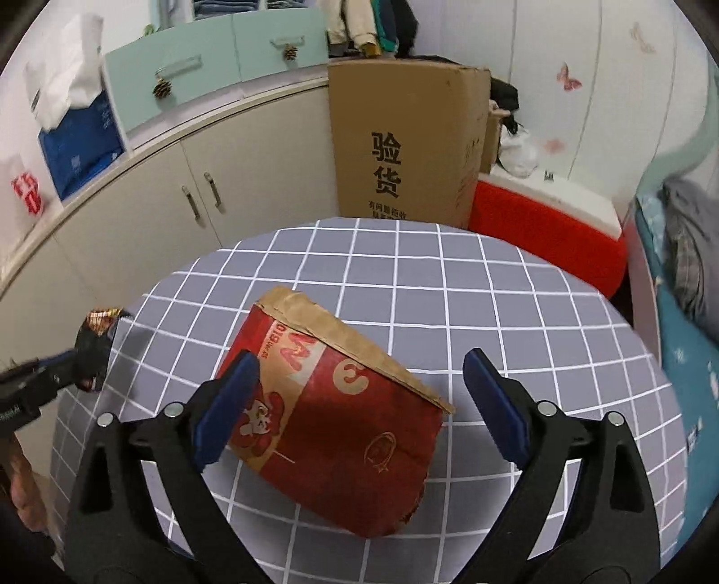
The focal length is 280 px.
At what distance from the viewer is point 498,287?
20.2 centimetres

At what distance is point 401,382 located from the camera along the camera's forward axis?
10.9 centimetres

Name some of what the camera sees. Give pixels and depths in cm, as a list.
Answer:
- cardboard box [404, 134]: 72.8 cm
- checked tablecloth [449, 287]: 20.5 cm

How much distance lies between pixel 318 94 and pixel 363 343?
908 mm

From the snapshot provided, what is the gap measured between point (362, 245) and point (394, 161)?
2.186ft

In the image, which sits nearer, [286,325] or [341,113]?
[286,325]

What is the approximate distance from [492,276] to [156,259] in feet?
2.393

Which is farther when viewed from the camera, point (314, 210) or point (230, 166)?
point (314, 210)

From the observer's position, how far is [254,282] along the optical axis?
0.719ft

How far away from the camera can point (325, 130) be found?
86.1cm

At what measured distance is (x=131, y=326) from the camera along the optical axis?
0.622 ft

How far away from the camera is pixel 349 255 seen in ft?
0.770

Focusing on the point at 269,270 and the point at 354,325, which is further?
the point at 269,270

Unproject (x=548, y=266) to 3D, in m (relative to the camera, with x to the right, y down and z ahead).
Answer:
(0.172, -0.011, 0.215)

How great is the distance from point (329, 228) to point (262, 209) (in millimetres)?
639

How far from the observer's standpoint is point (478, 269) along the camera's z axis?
0.216 m

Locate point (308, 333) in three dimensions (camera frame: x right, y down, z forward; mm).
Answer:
(-23, 24, 118)

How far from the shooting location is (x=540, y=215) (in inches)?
36.14
